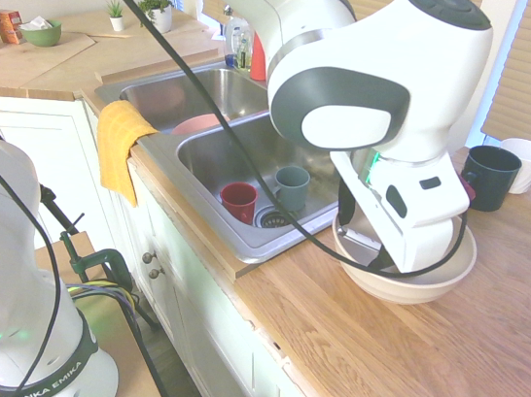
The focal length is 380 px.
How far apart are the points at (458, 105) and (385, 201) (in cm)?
11.8
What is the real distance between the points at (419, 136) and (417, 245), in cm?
10.5
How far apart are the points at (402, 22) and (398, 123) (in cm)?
7.7
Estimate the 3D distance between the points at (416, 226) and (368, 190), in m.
0.088
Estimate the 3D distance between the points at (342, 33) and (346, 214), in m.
0.304
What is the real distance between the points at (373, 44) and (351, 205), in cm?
28.8
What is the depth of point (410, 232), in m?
0.364
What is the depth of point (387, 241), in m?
0.423
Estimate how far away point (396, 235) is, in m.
0.403
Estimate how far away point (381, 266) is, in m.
0.478
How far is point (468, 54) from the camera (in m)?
0.282
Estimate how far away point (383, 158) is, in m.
0.365
